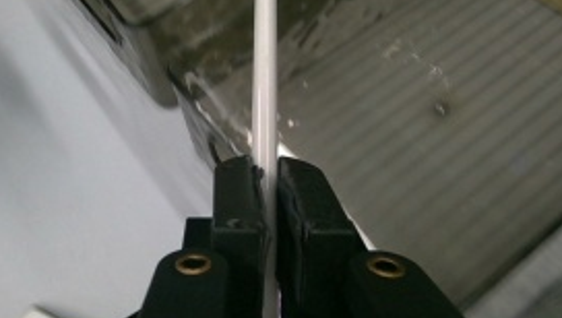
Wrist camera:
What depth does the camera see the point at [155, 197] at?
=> roughly 25.2 cm
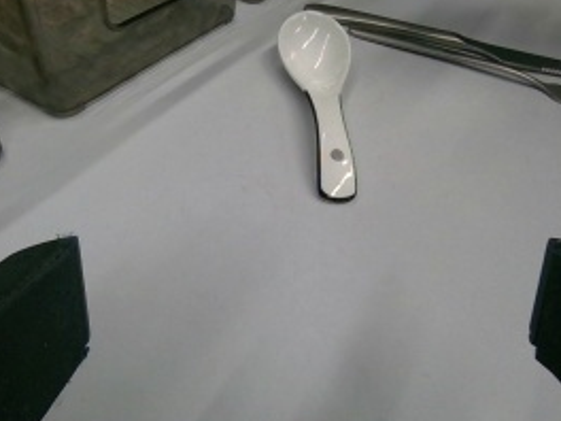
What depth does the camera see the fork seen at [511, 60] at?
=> roughly 31.0 cm
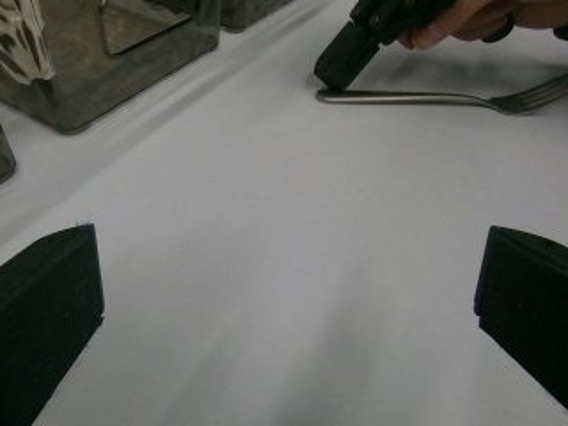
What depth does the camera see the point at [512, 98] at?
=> roughly 29.2 cm
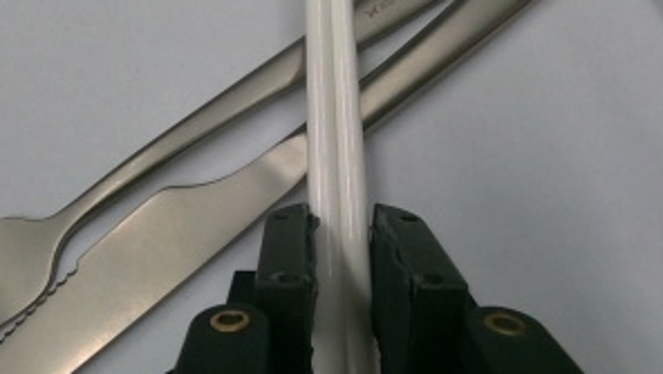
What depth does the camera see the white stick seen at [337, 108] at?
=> roughly 10.6 cm
